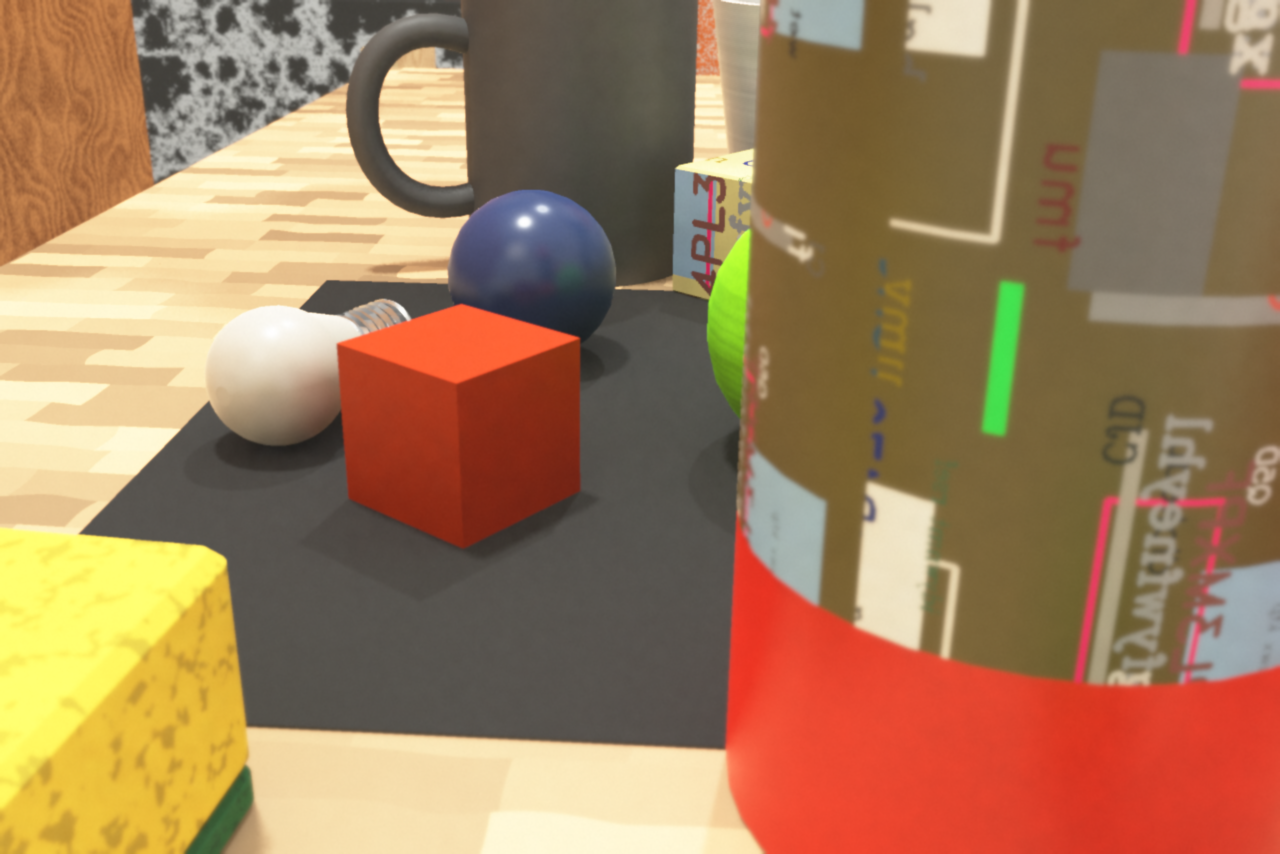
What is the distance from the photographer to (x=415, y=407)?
244 mm

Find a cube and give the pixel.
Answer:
(461, 421)

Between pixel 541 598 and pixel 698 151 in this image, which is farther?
pixel 698 151

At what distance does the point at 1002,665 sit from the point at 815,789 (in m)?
0.032

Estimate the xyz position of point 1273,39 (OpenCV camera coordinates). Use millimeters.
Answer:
(54, -33, 112)

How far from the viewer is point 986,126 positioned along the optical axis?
12.1cm

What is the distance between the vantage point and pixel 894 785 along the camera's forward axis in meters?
0.150

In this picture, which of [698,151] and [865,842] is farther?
[698,151]

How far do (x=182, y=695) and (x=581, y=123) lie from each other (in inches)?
10.27

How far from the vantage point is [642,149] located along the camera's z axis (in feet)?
1.292

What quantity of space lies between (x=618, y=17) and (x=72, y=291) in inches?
7.10

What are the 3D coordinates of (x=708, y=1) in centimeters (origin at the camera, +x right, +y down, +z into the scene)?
(14.7, -91.5, 285.6)

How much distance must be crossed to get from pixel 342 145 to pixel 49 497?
1.213 ft

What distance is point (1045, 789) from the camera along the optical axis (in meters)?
0.143

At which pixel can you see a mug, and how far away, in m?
(553,113), 0.385 m

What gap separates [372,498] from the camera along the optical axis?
10.28 inches

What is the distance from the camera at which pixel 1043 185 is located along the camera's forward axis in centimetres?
12.0

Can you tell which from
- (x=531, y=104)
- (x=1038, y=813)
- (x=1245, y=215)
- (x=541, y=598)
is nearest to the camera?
(x=1245, y=215)

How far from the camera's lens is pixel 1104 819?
5.67 inches
